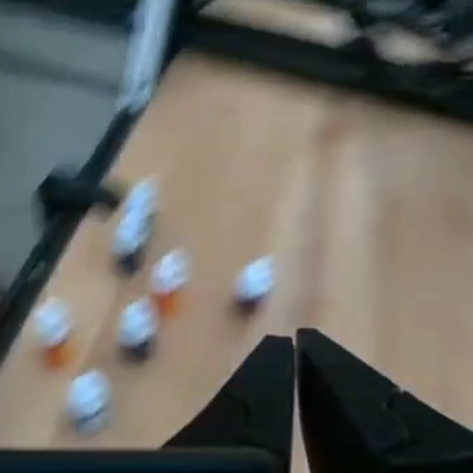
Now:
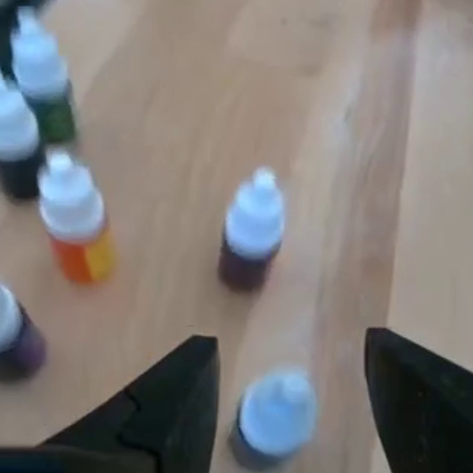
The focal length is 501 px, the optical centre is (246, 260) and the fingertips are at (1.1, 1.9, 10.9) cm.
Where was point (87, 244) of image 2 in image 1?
[171, 294]
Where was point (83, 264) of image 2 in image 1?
[170, 305]
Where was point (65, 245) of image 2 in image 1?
[159, 295]
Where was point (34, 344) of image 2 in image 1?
[151, 344]
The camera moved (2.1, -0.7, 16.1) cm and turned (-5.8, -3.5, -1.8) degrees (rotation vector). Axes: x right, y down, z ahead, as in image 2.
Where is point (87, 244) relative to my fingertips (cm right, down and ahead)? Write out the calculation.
In image 1: (171, 294)
Lens distortion: small
With the camera's turn undone = (171, 294) rotated by (5.8, 3.5, 1.8) degrees = (202, 241)
Shift in x = 202 - 87 = 115 px
Pixels from centre = 202 - 246 = -44 px
Depth = (focal length × move right - pixels from centre × move ahead) / shift = (501 × 2.1 - (-44) × 16.1) / 115 = (1052.1 - (-708.4)) / 115 = 1760.5 / 115 = 15.3 cm
Right of the camera = (x - centre x) × depth / focal length = (87 - 246) × 15.3 / 501 = -4.9 cm
Down from the camera = (y - centre y) × depth / focal length = (244 - 260) × 15.3 / 501 = -0.5 cm
Offset = (right, down, depth) - fingertips = (-4.9, -0.5, 15.3) - (1.1, 1.9, 10.9) = (-6.0, -2.4, 4.4) cm
Between the fingers? no
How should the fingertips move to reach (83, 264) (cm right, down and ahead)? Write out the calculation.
In image 1: (170, 305)
Lens distortion: small
With the camera's turn undone = (170, 305) rotated by (5.8, 3.5, 1.8) degrees = (201, 252)
Shift in x = 201 - 83 = 118 px
Pixels from centre = 201 - 246 = -45 px
Depth = (focal length × move right - pixels from centre × move ahead) / shift = (501 × 2.1 - (-45) × 16.1) / 118 = (1052.1 - (-724.5)) / 118 = 1776.6 / 118 = 15.1 cm
Right of the camera = (x - centre x) × depth / focal length = (83 - 246) × 15.1 / 501 = -4.9 cm
Down from the camera = (y - centre y) × depth / focal length = (264 - 260) × 15.1 / 501 = 0.1 cm
Offset = (right, down, depth) - fingertips = (-4.9, 0.1, 15.1) - (1.1, 1.9, 10.9) = (-6.0, -1.8, 4.2) cm
Between the fingers? no
